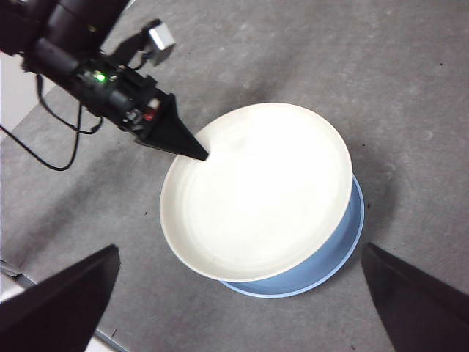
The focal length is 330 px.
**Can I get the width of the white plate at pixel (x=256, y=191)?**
About 0.197 m, judging by the image.

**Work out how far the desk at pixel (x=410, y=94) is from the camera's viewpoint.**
The desk sits about 0.437 m away.

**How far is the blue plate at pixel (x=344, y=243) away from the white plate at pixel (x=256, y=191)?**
The distance is about 0.105 m.

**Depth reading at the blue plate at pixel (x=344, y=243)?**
About 0.341 m from the camera.

